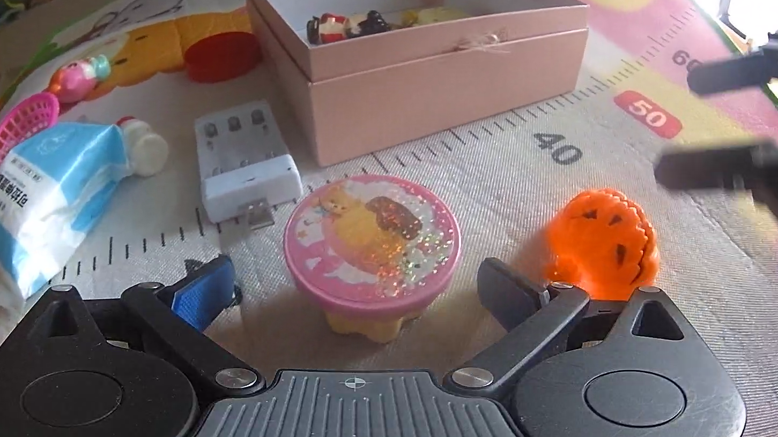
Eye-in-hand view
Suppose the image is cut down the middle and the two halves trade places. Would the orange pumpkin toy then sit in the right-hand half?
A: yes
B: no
B
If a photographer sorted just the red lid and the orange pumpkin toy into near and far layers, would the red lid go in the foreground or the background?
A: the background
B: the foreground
A
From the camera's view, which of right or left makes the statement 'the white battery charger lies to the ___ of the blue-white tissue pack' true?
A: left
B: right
B
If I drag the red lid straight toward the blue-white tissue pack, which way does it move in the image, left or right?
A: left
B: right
A
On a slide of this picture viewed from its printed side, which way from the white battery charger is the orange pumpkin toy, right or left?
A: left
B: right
B
